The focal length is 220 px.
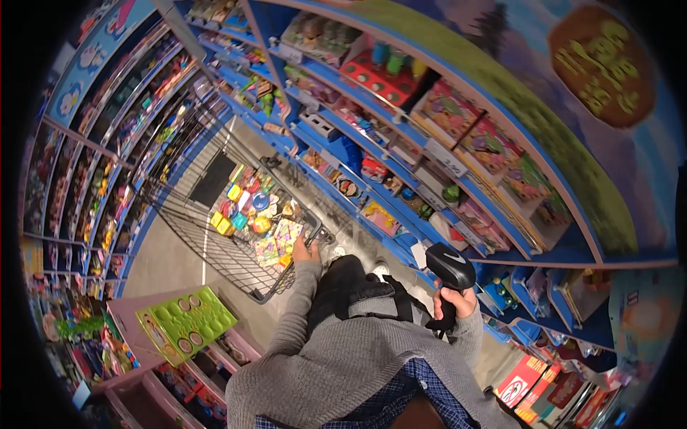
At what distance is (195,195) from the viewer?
0.825 meters

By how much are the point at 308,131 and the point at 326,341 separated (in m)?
0.812

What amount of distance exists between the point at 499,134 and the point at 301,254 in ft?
1.722

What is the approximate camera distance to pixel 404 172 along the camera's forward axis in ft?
1.980

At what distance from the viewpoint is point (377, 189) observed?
0.818 metres

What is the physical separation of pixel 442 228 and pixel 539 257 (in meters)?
0.456

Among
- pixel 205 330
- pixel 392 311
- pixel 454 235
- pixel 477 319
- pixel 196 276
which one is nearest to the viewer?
pixel 477 319

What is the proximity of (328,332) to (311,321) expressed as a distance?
0.201 metres

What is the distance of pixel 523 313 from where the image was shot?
614mm

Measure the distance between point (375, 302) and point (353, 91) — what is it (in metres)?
0.450

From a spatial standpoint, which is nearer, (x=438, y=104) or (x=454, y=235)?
(x=438, y=104)

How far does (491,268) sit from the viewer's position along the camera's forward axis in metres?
0.767

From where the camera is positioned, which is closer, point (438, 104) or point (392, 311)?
point (438, 104)

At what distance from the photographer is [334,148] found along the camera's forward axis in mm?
850

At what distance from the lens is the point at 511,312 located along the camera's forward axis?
0.689 m

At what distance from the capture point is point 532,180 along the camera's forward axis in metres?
0.322

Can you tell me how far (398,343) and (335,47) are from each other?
0.612 meters

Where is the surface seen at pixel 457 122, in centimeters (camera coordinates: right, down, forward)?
(19.2, -17.9, 36.2)

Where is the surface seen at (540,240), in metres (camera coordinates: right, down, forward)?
(0.378, 0.051, 0.335)

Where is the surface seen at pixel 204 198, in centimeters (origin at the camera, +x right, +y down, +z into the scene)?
(-72.6, -8.4, 86.7)

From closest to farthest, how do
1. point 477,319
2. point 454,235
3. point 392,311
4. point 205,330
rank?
point 477,319 → point 392,311 → point 454,235 → point 205,330

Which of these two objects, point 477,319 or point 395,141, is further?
point 395,141

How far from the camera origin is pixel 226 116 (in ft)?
5.095
